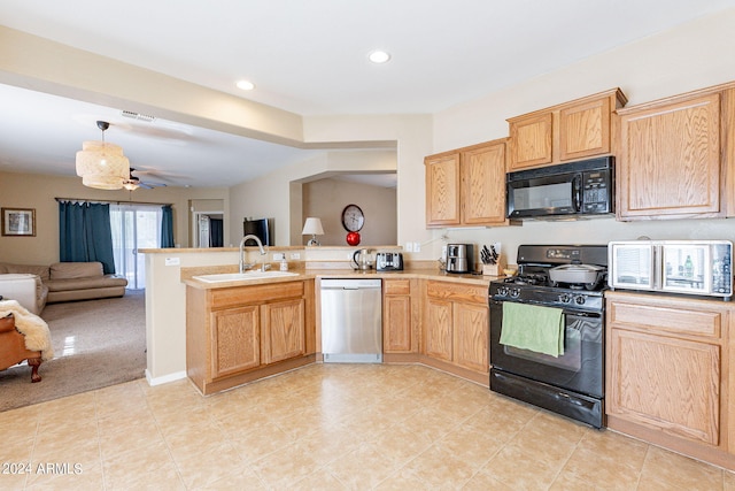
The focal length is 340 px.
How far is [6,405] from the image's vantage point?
2459mm

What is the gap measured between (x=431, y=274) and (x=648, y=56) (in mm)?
2247

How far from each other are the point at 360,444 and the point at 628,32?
3.18 meters

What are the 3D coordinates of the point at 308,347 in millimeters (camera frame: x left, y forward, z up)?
(565, 3219, -977)

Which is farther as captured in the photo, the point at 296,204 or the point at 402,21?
the point at 296,204

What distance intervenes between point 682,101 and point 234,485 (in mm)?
3243

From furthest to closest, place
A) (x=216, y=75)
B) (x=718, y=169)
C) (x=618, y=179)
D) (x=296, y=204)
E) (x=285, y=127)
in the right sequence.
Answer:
(x=296, y=204) → (x=285, y=127) → (x=216, y=75) → (x=618, y=179) → (x=718, y=169)

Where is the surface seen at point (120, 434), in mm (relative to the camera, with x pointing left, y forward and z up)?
(1550, 2109, -1179)

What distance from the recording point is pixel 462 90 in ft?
10.3

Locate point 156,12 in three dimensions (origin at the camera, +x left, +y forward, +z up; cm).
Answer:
(125, 200, 138)

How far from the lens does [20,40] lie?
2.13 meters

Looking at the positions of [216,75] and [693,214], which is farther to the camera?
[216,75]

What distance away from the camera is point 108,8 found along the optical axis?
6.43 feet

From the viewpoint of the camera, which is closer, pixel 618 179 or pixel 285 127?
pixel 618 179

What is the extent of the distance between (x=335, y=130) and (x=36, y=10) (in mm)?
2331

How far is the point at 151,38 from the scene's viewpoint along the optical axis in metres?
2.25

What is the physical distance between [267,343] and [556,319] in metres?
2.25

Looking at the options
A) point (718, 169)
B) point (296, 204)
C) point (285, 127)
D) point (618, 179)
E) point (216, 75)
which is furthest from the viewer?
point (296, 204)

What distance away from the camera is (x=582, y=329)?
84.7 inches

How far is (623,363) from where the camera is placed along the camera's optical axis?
79.9 inches

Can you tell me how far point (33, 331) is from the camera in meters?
2.82

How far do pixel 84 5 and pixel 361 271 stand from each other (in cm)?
273

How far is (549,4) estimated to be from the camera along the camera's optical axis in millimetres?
1977
